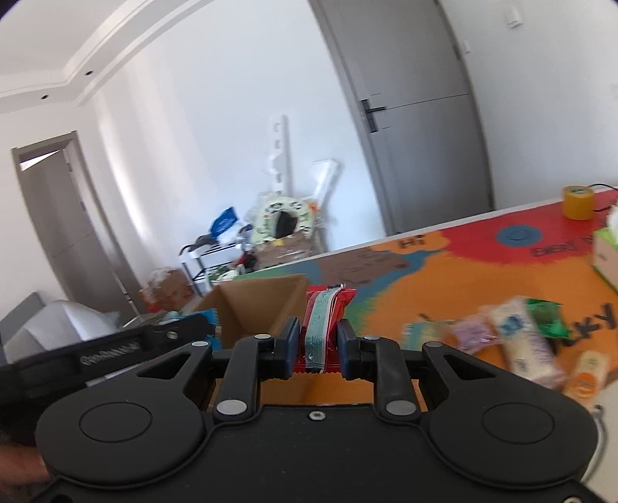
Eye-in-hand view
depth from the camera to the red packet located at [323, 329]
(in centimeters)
12.3
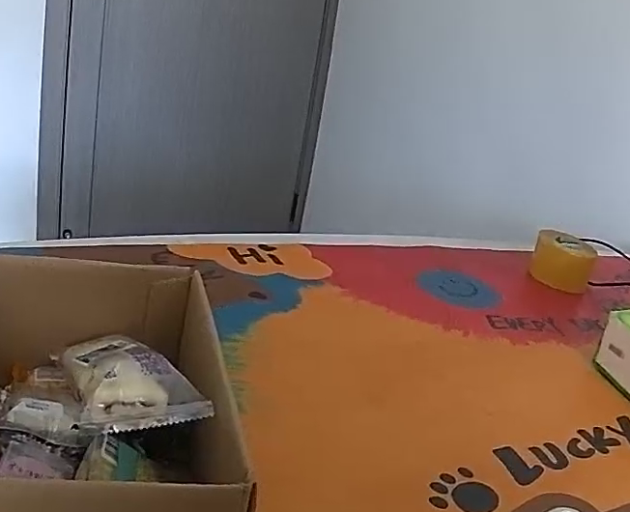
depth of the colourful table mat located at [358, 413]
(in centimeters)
50.8
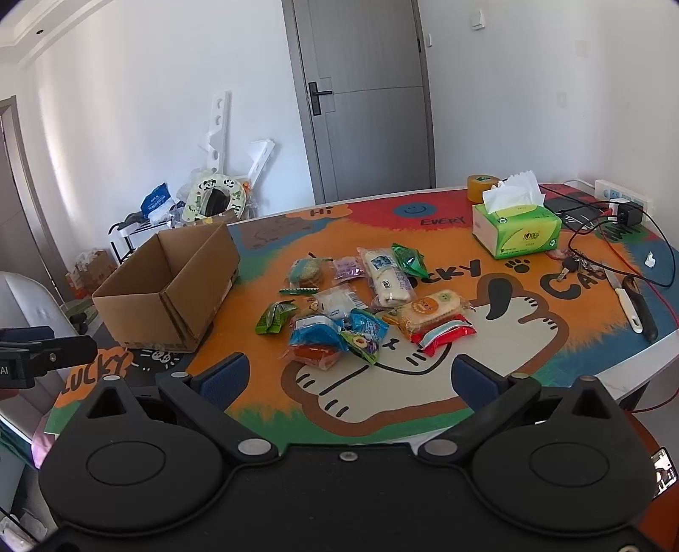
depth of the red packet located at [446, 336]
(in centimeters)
32.3
